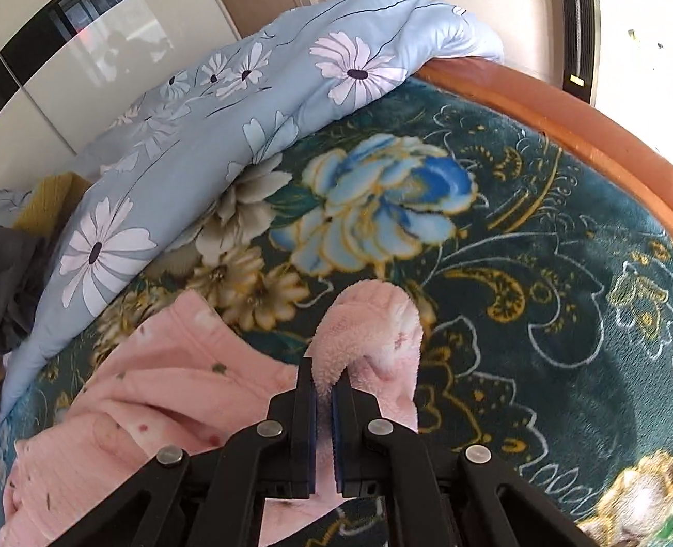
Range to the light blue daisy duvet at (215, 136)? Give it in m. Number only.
0.351
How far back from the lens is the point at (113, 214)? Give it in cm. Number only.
37.7
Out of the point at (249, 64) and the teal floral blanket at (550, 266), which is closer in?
teal floral blanket at (550, 266)
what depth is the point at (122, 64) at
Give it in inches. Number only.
40.6
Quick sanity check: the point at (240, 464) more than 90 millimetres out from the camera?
No
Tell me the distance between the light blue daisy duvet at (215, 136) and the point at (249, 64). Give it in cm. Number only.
26.7
